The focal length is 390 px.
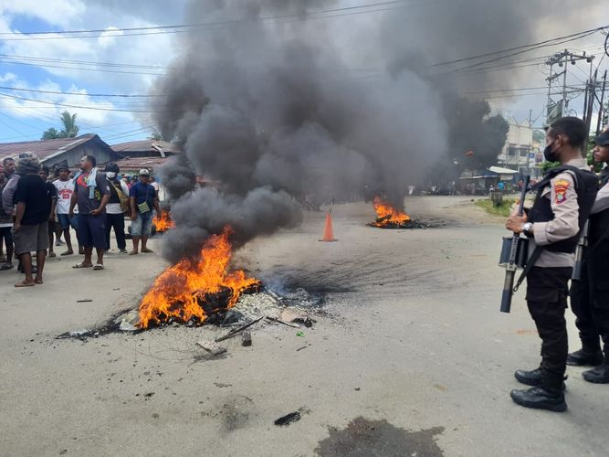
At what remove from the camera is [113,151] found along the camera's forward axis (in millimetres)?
22683

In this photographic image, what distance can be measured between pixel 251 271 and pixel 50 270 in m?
3.41

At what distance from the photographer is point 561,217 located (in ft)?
8.07

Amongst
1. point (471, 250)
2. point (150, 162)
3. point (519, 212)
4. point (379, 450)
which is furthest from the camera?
point (150, 162)

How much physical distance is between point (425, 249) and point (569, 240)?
659 centimetres

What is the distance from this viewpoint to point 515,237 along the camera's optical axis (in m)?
2.77

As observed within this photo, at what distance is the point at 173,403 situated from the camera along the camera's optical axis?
8.88 feet

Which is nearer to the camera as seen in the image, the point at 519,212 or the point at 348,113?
the point at 519,212

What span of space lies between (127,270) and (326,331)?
13.8 ft

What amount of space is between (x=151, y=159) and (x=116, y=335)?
19.6 metres

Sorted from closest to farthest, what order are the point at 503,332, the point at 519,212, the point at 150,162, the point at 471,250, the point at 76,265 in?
the point at 519,212 < the point at 503,332 < the point at 76,265 < the point at 471,250 < the point at 150,162

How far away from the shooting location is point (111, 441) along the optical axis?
2311 millimetres

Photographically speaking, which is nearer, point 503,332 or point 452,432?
point 452,432

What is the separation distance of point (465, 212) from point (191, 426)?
19.3 m

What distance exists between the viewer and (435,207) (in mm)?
22805

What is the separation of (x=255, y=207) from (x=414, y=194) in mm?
34661

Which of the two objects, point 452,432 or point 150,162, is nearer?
point 452,432

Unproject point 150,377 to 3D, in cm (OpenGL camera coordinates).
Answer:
(-121, -117, -304)

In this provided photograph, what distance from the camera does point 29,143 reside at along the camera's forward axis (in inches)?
930

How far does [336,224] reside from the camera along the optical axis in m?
14.4

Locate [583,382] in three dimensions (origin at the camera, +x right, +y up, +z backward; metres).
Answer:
(2.15, -1.19, -3.04)

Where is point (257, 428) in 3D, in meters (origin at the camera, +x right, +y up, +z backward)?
(-0.29, -1.25, -2.45)

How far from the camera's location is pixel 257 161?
19.3 ft
